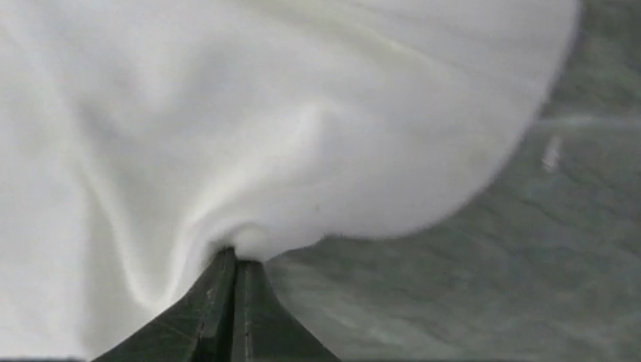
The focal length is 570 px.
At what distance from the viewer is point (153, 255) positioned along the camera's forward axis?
0.532ft

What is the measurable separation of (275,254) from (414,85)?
0.060 metres

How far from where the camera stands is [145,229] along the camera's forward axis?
0.159 meters

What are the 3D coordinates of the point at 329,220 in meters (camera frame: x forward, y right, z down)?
(0.156, 0.002, 0.011)

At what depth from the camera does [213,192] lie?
0.503ft

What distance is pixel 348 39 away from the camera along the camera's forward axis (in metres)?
0.136

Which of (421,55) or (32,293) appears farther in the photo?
(32,293)

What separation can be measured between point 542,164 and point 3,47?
141mm

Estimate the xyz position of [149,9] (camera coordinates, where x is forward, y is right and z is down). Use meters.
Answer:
(0.133, -0.041, -0.041)

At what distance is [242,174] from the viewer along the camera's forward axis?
15.1 cm

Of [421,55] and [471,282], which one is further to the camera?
[471,282]

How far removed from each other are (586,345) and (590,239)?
0.118 ft

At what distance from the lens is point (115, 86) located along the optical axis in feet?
0.462

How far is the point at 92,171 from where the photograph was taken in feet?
0.494

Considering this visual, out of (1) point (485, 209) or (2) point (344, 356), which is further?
(2) point (344, 356)

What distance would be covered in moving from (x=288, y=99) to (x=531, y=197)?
69 mm

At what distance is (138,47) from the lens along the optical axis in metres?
0.137

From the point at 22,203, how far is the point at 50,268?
2.2cm

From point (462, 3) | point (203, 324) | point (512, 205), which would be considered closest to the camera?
point (203, 324)

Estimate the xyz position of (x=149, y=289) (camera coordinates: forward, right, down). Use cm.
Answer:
(16.7, -5.2, 3.3)

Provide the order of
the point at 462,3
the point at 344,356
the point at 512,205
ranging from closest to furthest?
the point at 462,3 → the point at 512,205 → the point at 344,356

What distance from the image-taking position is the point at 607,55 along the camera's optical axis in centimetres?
13.9
